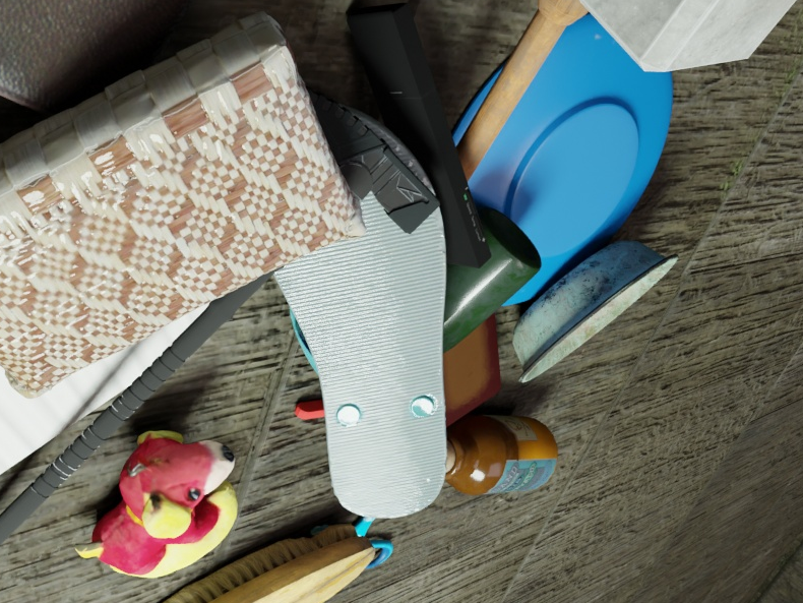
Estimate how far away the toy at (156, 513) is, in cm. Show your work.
Edge pixels: (209, 440), (132, 576)
Physical size across the view ≈ 9.7 cm
Size in the image = √((209 - 132)² + (576 - 440)²) = 156 px
Focal length ≈ 930 px
Distance = focal length × physical size / size in the image = 930 × 9.7 / 156 = 57.8 cm
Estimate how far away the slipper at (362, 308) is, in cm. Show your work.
Edge pixels: (362, 112), (359, 514)
Physical size across the view ≈ 23.4 cm
Size in the image = √((362 - 359)² + (514 - 112)²) = 402 px
Distance = focal length × physical size / size in the image = 930 × 23.4 / 402 = 54.1 cm
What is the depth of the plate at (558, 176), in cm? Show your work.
Edge pixels: (656, 72), (508, 303)
Physical size across the view ≈ 19.1 cm
Size in the image = √((656 - 508)² + (303 - 72)²) = 274 px
Distance = focal length × physical size / size in the image = 930 × 19.1 / 274 = 64.8 cm
